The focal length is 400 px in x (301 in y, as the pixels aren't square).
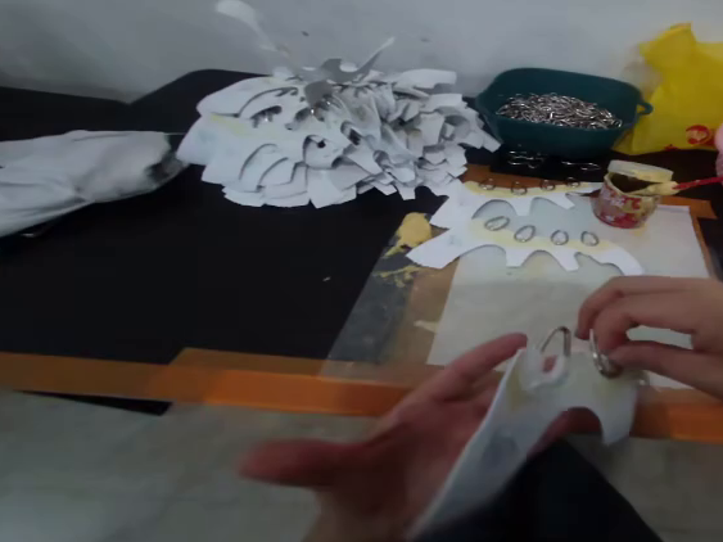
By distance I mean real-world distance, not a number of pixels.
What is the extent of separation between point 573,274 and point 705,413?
0.596ft

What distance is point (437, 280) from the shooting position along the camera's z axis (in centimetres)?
40.0

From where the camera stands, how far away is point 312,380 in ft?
1.20

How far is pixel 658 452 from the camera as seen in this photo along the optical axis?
902 millimetres

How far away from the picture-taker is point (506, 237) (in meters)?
0.41

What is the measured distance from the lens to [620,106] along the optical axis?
0.47 meters

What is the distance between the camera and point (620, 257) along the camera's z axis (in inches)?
14.14

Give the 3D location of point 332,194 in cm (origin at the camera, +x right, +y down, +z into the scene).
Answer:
(-3.3, -11.3, 48.5)

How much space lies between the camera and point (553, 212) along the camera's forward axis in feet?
1.38

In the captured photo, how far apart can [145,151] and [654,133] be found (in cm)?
60.5

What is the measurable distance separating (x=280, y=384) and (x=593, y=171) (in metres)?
0.45

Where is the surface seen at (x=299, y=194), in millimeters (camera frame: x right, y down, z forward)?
(-67, -114, 496)

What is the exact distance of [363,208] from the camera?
139.6cm

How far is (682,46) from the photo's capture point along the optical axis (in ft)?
1.15

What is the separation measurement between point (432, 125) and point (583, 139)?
7.75 inches

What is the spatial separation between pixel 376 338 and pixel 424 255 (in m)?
0.11

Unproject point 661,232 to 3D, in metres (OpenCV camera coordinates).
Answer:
(0.324, -0.047, 0.372)
